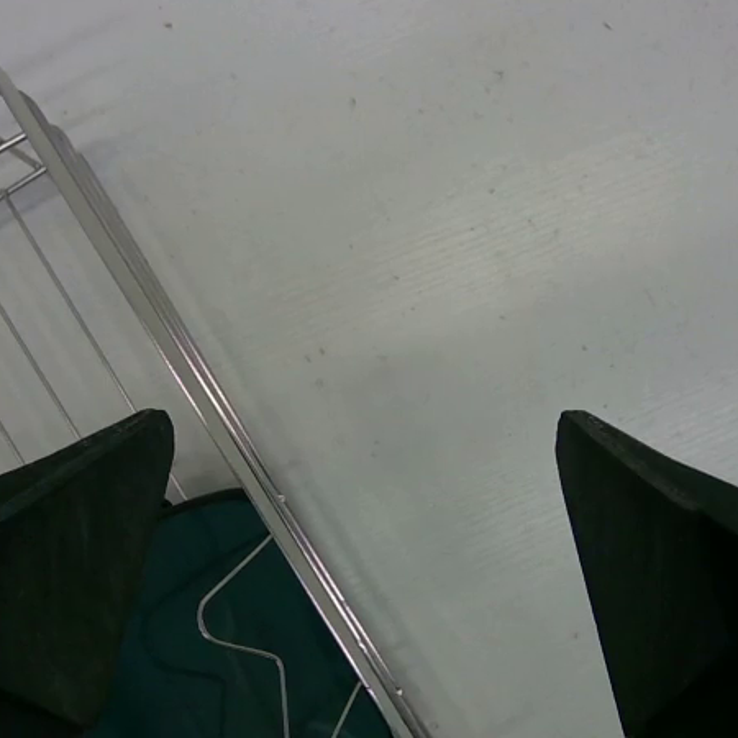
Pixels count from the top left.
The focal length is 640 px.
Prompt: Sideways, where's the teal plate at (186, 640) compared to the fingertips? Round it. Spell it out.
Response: left nine centimetres

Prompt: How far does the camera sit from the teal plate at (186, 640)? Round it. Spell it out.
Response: thirty-one centimetres

